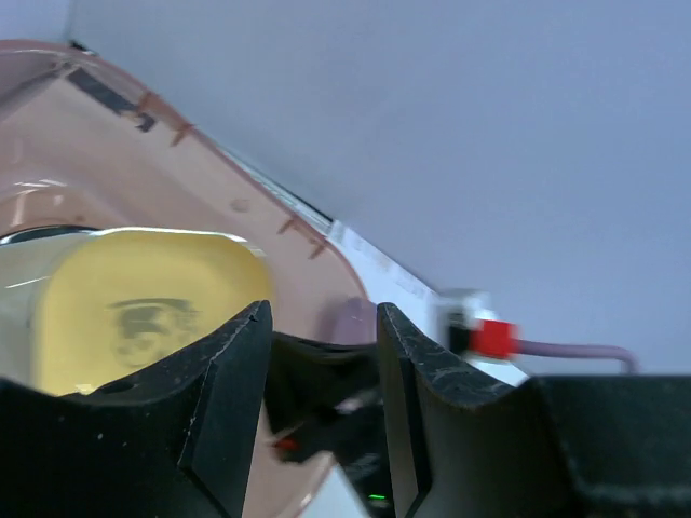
In the approach direction, what's the distance between the fingertips and the yellow plate located at (140,291) in cm? Format: JSON
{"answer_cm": 8.4}

In this wrist-cam shot, is the yellow plate located at (140,291) on the left or the right side of the fingers? Format: JSON
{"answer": "left"}

